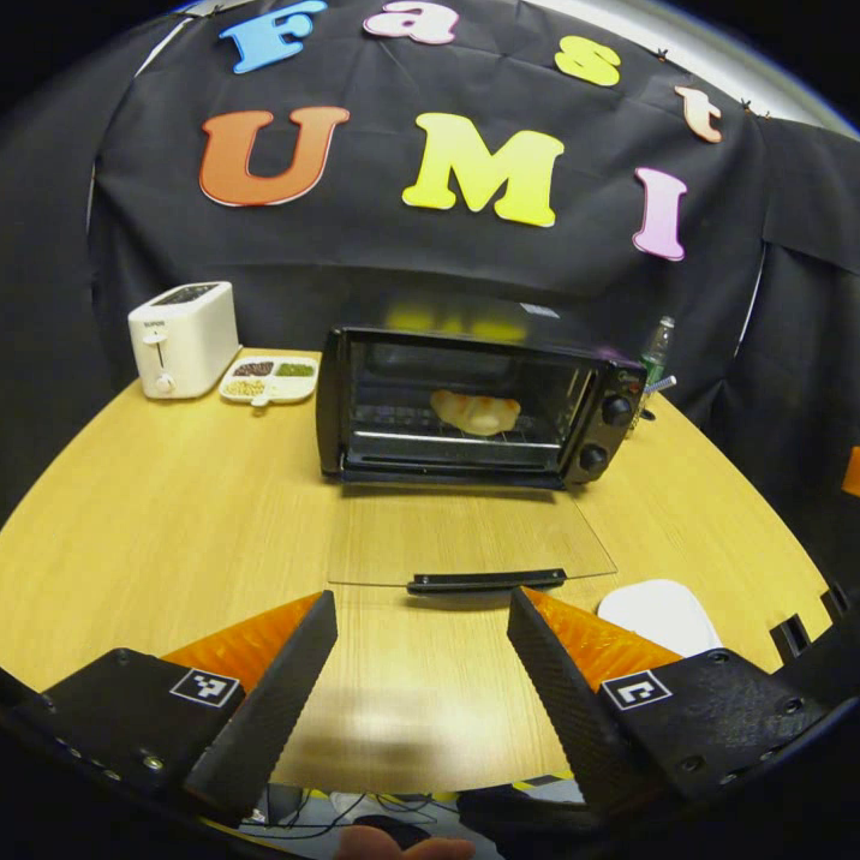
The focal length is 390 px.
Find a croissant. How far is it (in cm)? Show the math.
Location: (482, 413)
Edges: (432, 408), (516, 420)
Apparent span = √((516 - 432)² + (420 - 408)²) = 85 px
Real span ≈ 9.1 cm
Depth = focal length · real span / apparent span = 390 · 9.1 / 85 = 41.8 cm
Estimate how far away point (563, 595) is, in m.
0.323
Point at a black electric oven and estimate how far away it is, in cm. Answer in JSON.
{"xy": [423, 401], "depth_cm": 45.0}
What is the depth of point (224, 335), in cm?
55.1
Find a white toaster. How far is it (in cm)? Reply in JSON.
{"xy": [183, 333], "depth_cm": 42.3}
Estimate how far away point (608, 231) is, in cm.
66.5
